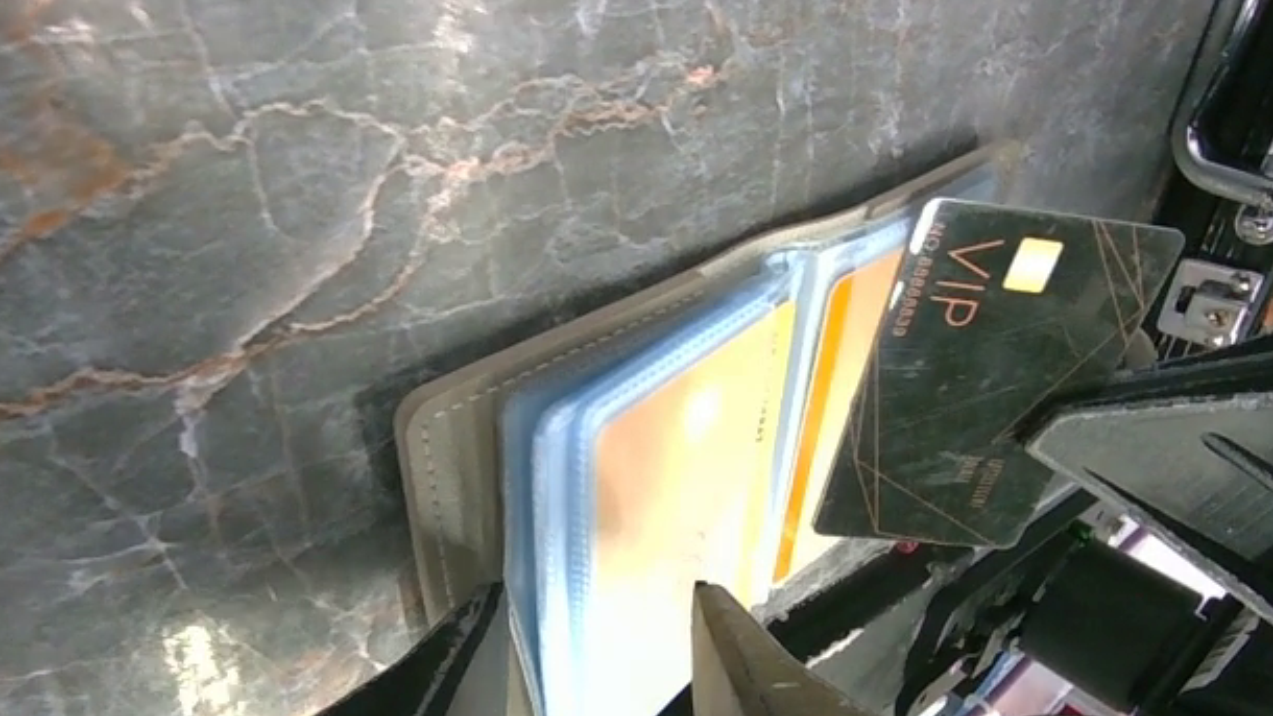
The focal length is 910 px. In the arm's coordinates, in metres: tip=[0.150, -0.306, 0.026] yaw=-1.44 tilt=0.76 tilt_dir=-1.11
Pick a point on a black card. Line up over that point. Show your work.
Black card: at (1029, 284)
Spot straight below the gripper: (585, 596)
Offset right in the picture ≈ 0.108 m
Offset up in the picture ≈ 0.028 m
Picture right, in the arm's axes = (cos(yaw), sin(yaw)) = (cos(-1.44), sin(-1.44)) = (0.130, -0.991)
Picture up, in the arm's axes = (-sin(yaw), cos(yaw)) = (0.991, 0.130)
Move = offset right · picture right + offset up · picture up = 0.108 · (0.130, -0.991) + 0.028 · (0.991, 0.130) = (0.042, -0.103) m
Target = tip + move = (0.150, -0.306) + (0.042, -0.103) = (0.192, -0.409) m
Length of the move = √(0.042² + (-0.103)²) = 0.111 m
Lined up to begin with (within 0.02 m)? 0.111 ≥ 0.02, so no
